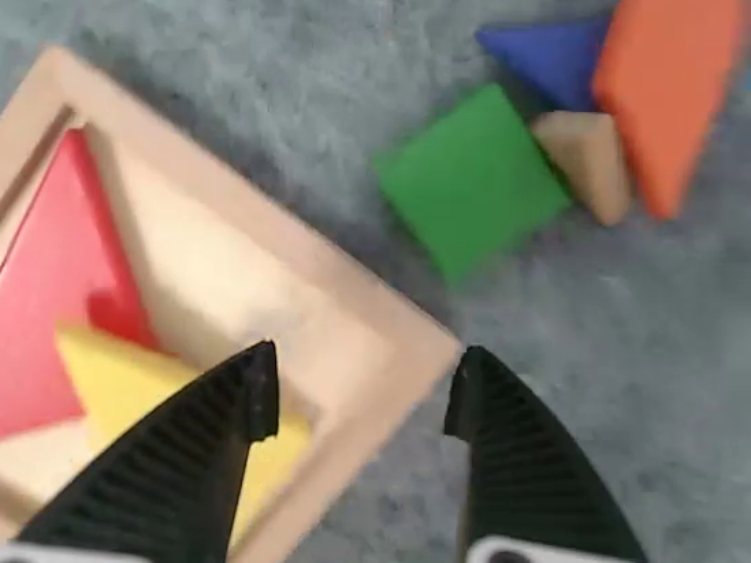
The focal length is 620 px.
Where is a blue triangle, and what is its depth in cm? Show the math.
Location: (547, 53)
Endpoints: (543, 24), (555, 108)
Apparent span = √((555 − 543)² + (108 − 24)²) = 85 px
Real span ≈ 2.0 cm
Depth = focal length × real span / apparent span = 620 × 2.0 / 85 = 14.6 cm
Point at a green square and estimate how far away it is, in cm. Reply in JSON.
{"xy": [471, 182], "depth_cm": 14.8}
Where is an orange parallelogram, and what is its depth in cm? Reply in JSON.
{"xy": [676, 62], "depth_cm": 13.6}
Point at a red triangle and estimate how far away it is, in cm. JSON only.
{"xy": [19, 334], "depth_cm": 15.3}
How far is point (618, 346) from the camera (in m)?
0.172
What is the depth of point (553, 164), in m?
0.152
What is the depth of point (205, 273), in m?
0.159
